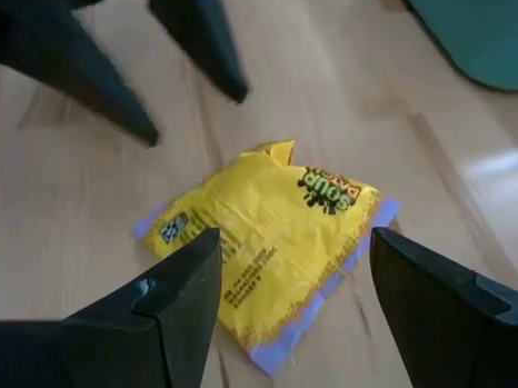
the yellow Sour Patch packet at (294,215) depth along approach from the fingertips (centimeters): 3
